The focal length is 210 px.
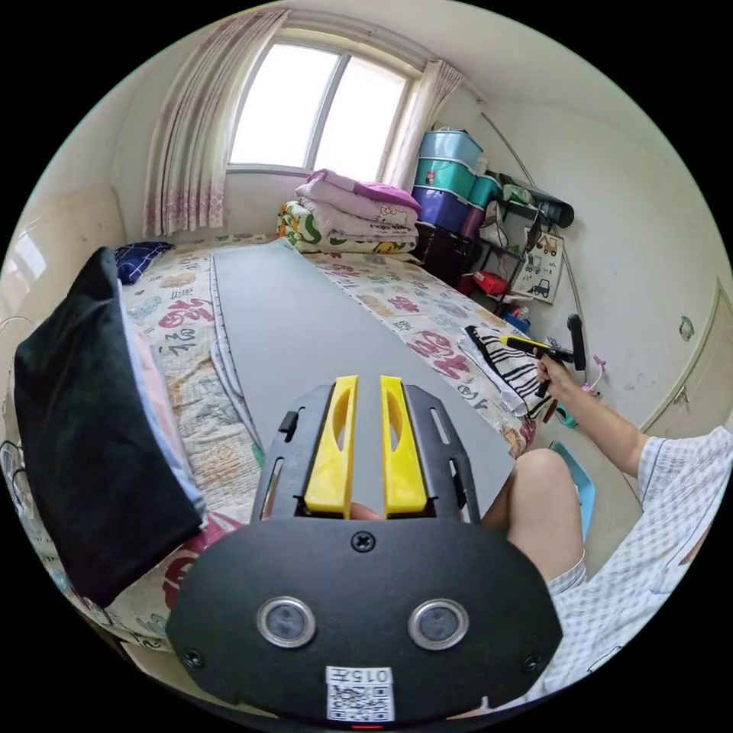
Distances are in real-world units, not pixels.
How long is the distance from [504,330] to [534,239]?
1134 mm

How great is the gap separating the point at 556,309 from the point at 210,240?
307.7cm

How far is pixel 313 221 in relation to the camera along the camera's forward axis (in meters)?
1.025

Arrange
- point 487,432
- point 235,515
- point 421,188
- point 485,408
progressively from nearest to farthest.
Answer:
point 235,515
point 487,432
point 485,408
point 421,188

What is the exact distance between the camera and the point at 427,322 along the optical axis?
2.702ft

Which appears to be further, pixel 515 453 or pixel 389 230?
pixel 389 230

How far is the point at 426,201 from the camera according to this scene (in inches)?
60.11

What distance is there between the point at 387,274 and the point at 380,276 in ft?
0.290

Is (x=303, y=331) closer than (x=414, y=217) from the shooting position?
Yes

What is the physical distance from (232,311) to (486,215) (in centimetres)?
225.9

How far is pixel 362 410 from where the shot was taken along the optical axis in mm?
417

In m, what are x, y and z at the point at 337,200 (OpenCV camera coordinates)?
(-0.181, -1.006, 1.002)

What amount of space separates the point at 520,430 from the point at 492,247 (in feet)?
7.393

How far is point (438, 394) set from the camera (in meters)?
0.509

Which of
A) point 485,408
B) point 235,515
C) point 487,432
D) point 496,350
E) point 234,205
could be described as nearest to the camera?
point 235,515

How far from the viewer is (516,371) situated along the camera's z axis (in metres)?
0.644

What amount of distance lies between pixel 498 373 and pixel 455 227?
172.6 centimetres

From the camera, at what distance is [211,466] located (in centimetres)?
27.7

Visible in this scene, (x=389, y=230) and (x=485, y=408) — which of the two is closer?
(x=485, y=408)

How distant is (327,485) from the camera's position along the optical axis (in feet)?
0.218

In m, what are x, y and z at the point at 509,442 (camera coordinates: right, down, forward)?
(0.382, 0.186, 0.487)

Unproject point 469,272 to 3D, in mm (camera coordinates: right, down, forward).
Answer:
(1124, -1104, 2059)

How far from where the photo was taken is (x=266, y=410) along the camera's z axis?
0.363 metres
